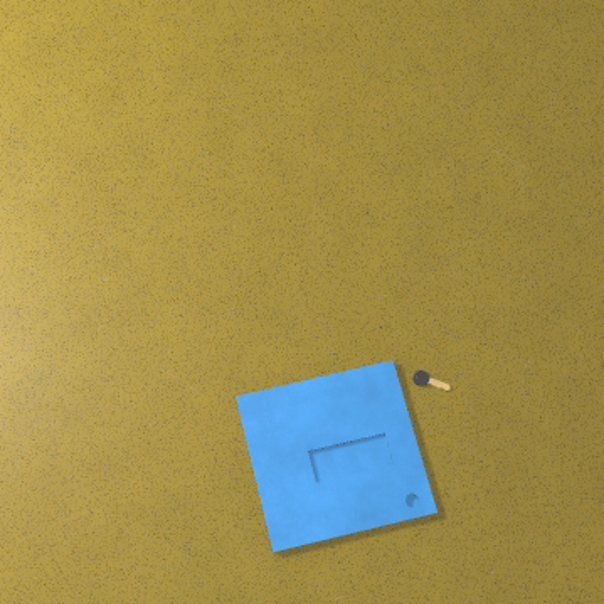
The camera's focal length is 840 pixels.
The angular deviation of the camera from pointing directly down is 19 degrees.
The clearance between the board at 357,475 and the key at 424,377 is 1.9 cm.
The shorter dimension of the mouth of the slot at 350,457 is 3.8 cm.
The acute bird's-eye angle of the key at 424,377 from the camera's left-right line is 11 degrees.
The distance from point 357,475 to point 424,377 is 14.9 cm.
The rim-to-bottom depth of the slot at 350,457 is 0.4 cm.
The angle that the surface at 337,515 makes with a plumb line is 90 degrees.
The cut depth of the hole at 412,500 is 0.6 cm.
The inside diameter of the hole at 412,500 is 1.6 cm.
